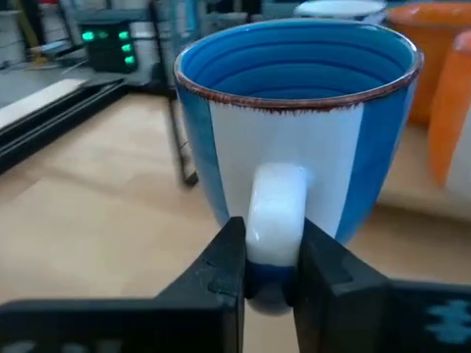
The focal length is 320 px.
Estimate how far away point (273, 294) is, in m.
0.09
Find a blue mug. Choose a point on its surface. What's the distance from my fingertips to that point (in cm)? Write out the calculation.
Where the fingertips would meet: pixel (261, 231), depth ≈ 10.9 cm
Blue mug: pixel (294, 128), depth ≈ 9.3 cm
Ahead = object depth − fingertip depth = 9.3 − 10.9 = -1.6 cm
Right of the fingertips ≈ 0.8 cm
Down from the fingertips ≈ -3.3 cm
Straight-line distance = √(ahead² + right² + down²) = √((-1.6)² + 0.8² + (-3.3)²) = 3.8 cm
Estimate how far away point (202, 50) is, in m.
0.14
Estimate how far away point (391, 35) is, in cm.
12.4
